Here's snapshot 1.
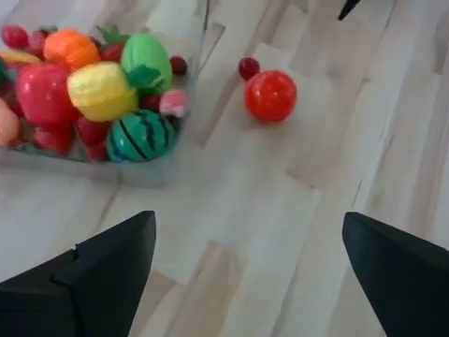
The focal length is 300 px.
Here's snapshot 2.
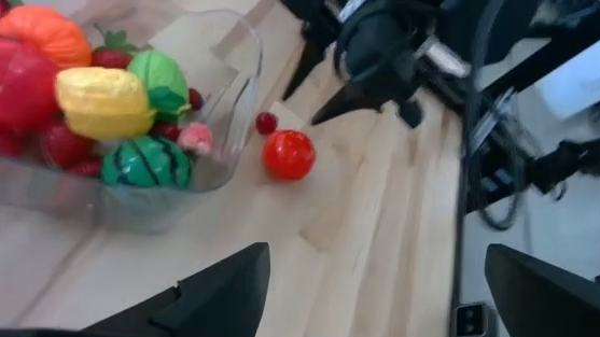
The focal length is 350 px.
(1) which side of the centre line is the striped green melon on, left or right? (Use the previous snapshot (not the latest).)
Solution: left
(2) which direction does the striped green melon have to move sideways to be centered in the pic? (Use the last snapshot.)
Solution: right
